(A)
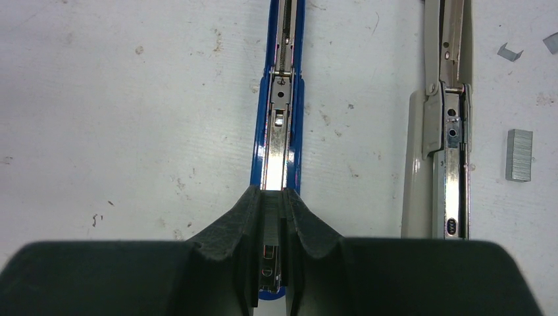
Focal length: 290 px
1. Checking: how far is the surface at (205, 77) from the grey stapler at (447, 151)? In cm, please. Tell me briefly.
Looks like 17.3 centimeters.
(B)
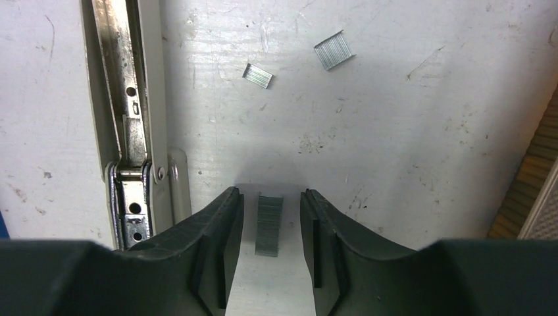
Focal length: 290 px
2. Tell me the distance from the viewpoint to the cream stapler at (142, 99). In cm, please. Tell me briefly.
I'd estimate 11.6 centimeters.
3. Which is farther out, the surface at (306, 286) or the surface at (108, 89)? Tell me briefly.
Looks like the surface at (306, 286).
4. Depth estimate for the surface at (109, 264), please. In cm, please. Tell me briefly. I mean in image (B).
Maybe 3.7 centimeters.
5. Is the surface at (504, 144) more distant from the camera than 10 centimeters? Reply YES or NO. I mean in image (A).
YES.
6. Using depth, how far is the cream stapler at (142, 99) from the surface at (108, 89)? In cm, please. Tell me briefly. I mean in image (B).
The distance is about 1.3 centimeters.
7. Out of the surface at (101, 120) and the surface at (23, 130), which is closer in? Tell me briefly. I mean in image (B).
the surface at (101, 120)
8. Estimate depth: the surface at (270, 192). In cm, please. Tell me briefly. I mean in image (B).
Estimated at 15.1 centimeters.
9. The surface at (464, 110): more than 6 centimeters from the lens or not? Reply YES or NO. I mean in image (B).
YES.
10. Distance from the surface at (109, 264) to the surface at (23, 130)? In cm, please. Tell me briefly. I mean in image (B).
Just about 15.4 centimeters.
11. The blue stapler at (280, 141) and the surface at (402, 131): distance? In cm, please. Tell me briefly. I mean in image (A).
~9.2 centimeters
